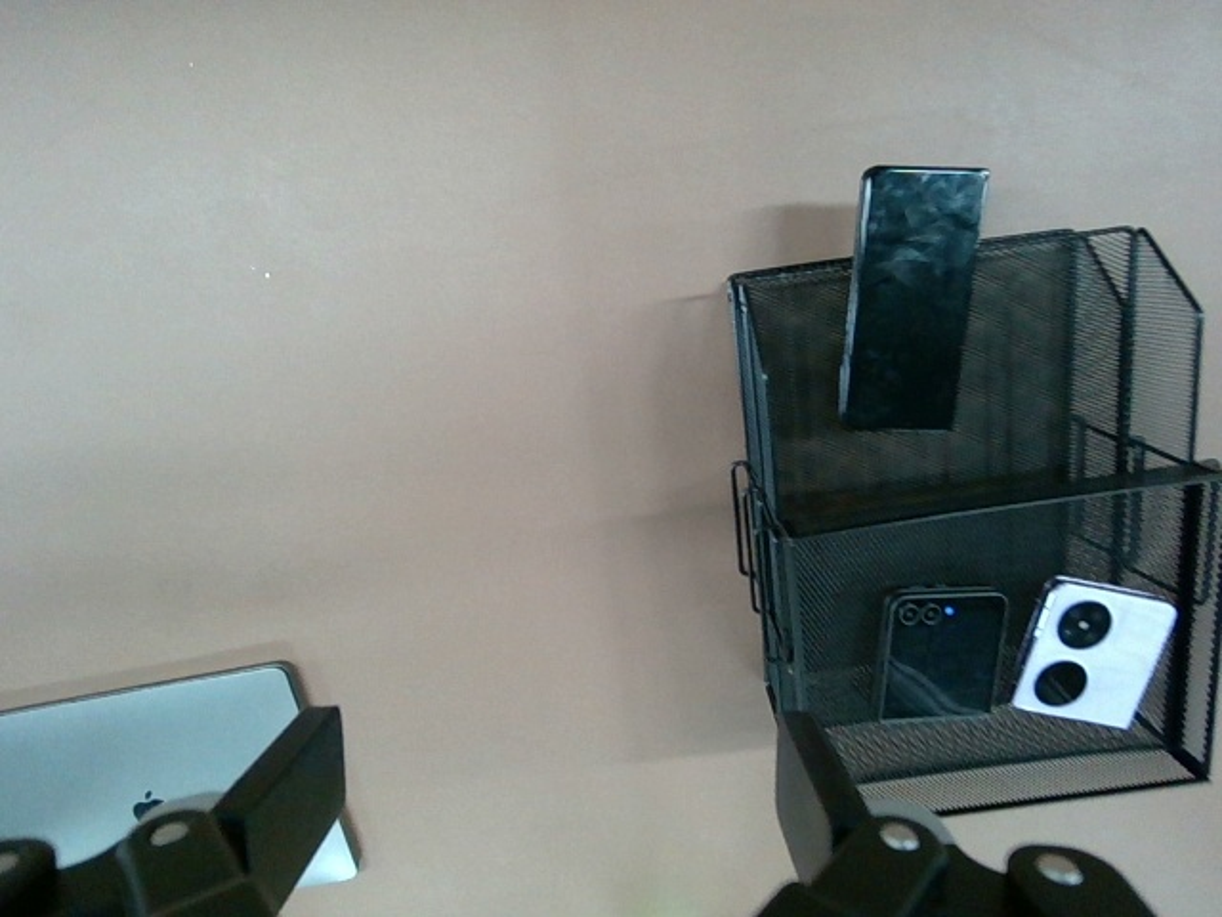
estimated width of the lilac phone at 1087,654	8 cm
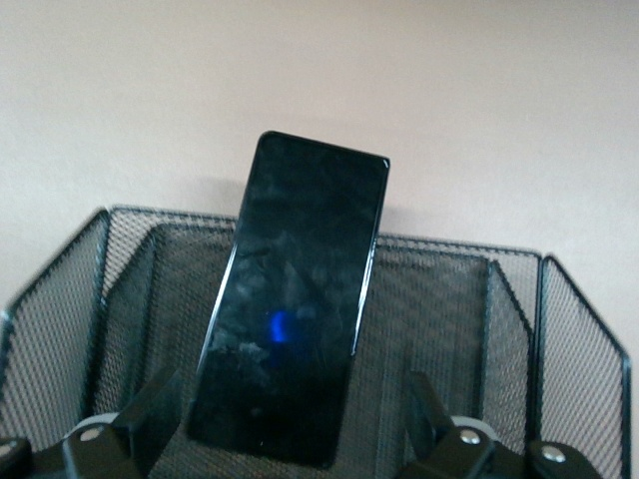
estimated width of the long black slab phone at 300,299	6 cm
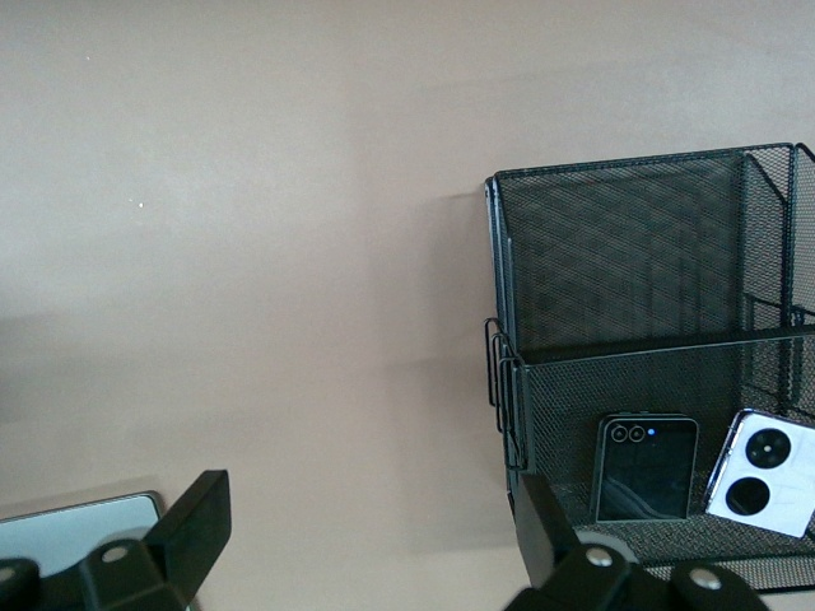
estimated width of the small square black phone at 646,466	8 cm
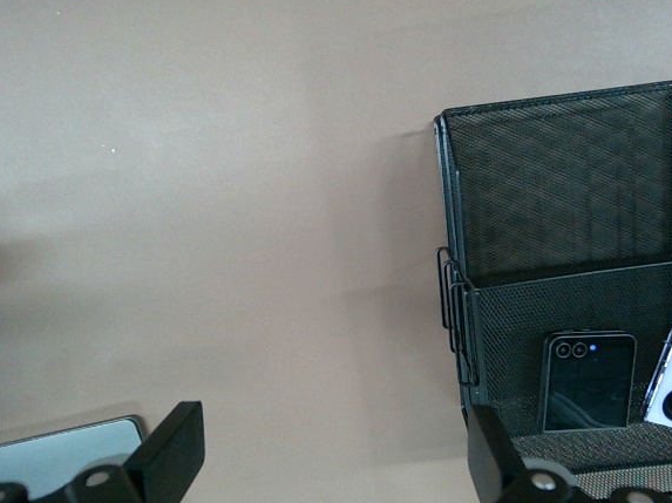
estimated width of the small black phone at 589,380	7 cm
